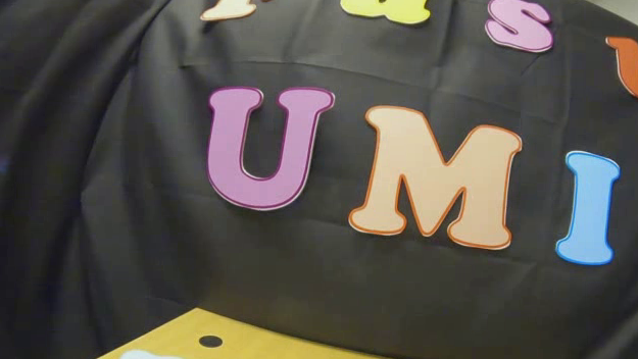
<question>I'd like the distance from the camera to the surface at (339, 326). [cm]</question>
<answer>63.6</answer>
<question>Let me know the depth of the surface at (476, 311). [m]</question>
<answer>0.554</answer>
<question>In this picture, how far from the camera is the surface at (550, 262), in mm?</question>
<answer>523</answer>
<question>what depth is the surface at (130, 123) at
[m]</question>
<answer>0.836</answer>
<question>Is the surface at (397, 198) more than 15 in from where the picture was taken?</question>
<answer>yes</answer>
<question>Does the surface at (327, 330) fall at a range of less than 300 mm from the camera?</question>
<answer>no</answer>
